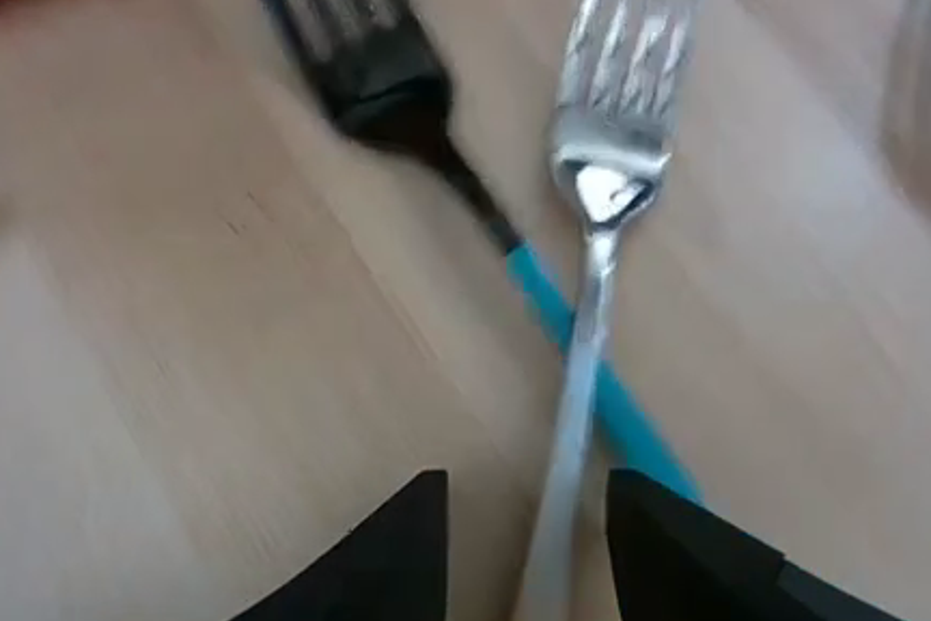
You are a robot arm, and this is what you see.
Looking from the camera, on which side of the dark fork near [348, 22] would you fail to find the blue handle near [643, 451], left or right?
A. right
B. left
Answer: B
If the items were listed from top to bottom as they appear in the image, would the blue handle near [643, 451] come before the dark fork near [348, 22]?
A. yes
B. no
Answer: B
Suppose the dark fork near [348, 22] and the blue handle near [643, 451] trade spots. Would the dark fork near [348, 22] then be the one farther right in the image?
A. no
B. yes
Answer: B
